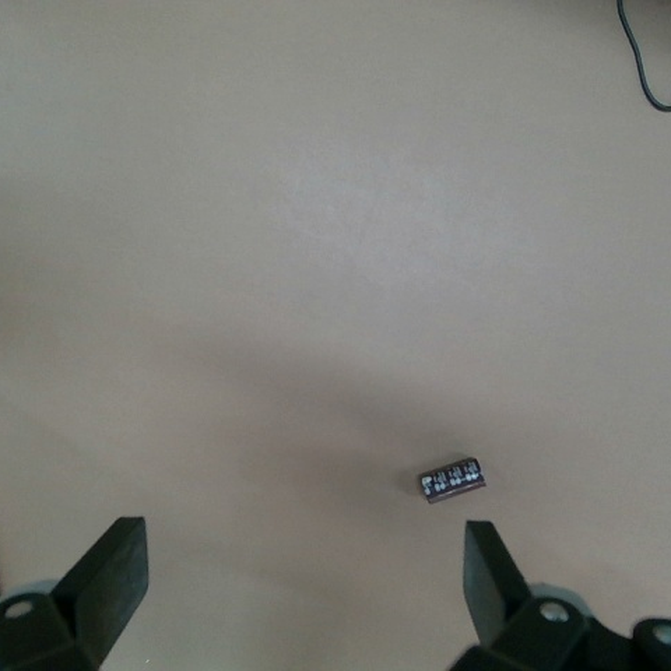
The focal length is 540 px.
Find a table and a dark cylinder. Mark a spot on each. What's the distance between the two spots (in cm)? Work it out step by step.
Table: pixel (315, 208), depth ≈ 54.8 cm
Dark cylinder: pixel (453, 481), depth ≈ 54.0 cm
Offset in the image plane ≈ 30.7 cm
Depth offset = 54.8 − 54.0 = 0.8 cm
Total distance = √(offset in the image plane² + depth offset²) = √(30.7² + 0.8²) = 30.7 cm
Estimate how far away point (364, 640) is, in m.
0.590
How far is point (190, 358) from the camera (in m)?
0.572
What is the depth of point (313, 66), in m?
0.534
